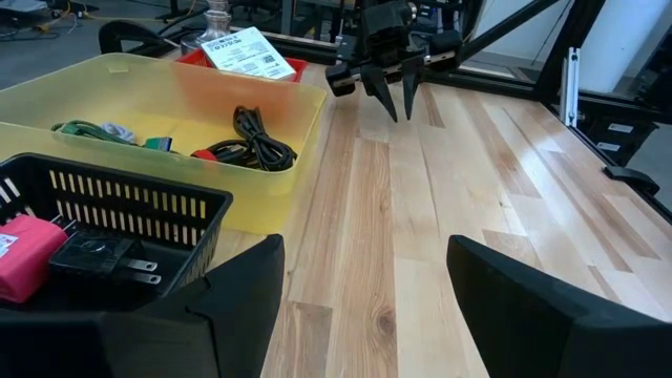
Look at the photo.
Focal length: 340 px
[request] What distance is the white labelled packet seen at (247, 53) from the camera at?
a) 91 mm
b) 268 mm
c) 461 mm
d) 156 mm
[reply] c) 461 mm
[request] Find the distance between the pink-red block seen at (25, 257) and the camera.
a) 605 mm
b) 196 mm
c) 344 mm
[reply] b) 196 mm
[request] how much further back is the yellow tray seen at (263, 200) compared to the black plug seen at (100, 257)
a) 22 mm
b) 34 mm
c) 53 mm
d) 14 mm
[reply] c) 53 mm
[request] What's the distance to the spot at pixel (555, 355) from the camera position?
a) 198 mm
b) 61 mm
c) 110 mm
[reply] b) 61 mm
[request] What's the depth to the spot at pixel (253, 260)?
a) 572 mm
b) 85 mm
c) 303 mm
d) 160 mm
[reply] b) 85 mm
